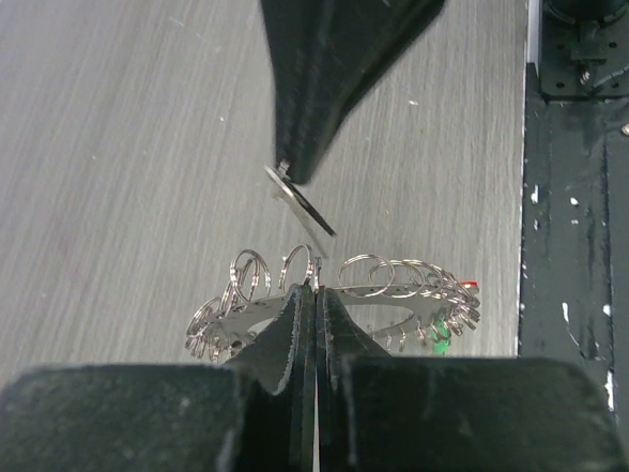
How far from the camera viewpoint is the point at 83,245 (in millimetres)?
425

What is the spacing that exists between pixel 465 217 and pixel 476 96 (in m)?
0.118

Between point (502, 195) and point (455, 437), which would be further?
point (502, 195)

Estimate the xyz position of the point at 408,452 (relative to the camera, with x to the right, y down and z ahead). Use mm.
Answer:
(7, 16, 30)

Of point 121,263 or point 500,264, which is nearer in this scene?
point 500,264

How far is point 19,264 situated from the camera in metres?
0.437

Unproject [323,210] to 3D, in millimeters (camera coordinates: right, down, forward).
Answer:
(8, -23, 375)

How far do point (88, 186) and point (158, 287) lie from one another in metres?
0.152

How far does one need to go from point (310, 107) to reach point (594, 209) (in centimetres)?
29.4

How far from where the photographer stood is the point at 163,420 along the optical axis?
32mm

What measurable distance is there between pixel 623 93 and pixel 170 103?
1.410 feet

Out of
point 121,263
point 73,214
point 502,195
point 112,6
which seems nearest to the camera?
point 502,195

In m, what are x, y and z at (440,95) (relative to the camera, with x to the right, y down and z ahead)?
(0.116, -0.129, 0.386)

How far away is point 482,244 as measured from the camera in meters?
0.331

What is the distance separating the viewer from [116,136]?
0.465 metres

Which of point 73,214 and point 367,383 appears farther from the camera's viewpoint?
point 73,214

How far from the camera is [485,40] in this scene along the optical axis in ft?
1.296

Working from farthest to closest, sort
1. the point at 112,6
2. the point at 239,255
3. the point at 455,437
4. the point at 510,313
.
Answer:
the point at 112,6
the point at 239,255
the point at 510,313
the point at 455,437

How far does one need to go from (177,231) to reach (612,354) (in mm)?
370

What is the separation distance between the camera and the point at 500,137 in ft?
1.175

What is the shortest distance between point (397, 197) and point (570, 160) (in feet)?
0.466

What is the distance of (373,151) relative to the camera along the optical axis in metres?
0.383

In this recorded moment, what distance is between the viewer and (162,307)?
1.248 ft
